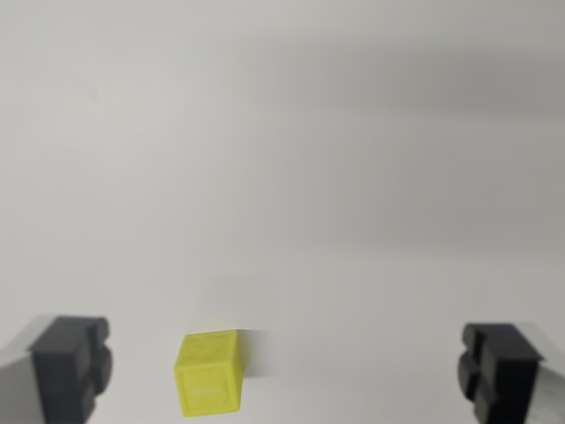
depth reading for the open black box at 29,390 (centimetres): no open black box in view
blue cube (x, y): no blue cube in this image
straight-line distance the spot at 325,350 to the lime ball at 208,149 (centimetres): no lime ball in view
plain white tabletop pixel: 291,177
